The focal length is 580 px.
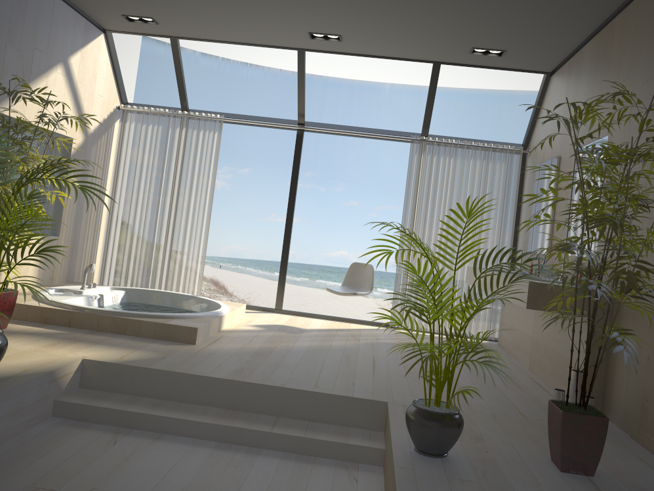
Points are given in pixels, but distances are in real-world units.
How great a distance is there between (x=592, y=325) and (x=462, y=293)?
353cm

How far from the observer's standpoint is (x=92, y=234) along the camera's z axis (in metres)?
6.30

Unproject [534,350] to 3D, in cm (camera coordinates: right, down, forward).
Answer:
(169, 85, 478)

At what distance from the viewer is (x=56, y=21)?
16.6 feet

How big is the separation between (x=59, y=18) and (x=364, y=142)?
39.6 ft

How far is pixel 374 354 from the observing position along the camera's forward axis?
4759 millimetres

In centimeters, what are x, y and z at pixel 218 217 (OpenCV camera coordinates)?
(-304, -78, 1621)

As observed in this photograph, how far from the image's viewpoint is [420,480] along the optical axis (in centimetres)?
233

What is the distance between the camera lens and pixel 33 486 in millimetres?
2460

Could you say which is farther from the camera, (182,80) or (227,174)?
(227,174)

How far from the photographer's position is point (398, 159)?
1652 centimetres

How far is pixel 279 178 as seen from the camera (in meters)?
16.6

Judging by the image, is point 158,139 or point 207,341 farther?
point 158,139

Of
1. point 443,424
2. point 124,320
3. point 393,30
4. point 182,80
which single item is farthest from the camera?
point 182,80

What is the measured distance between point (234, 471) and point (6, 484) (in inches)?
37.9

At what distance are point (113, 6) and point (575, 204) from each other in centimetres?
447

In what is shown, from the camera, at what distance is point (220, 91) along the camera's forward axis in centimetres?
1602

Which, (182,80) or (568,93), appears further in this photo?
(182,80)

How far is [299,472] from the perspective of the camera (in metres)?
2.93

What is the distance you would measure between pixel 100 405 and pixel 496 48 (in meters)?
4.24

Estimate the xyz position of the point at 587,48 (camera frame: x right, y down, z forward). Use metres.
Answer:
(2.12, -1.59, 4.62)

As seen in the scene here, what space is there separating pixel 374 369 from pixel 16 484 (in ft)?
7.82

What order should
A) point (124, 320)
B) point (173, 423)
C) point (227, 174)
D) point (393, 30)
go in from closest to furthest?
point (173, 423)
point (124, 320)
point (393, 30)
point (227, 174)
